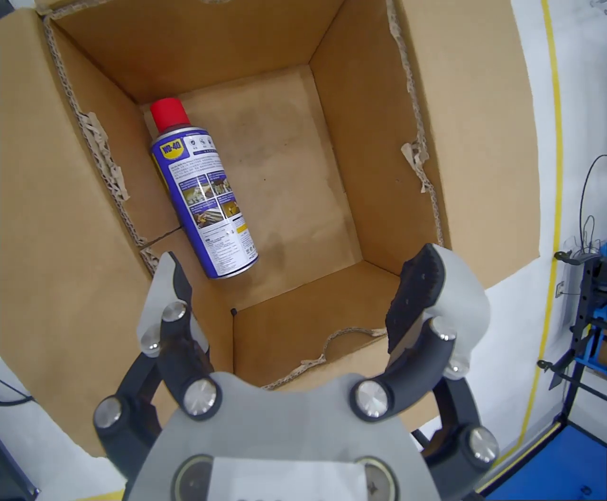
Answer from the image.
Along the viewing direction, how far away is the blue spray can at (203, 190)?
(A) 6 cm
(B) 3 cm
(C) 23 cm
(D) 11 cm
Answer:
(C)
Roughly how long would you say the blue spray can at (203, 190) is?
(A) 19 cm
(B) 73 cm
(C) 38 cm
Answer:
(A)
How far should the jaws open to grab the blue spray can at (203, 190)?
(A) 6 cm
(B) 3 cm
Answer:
(A)
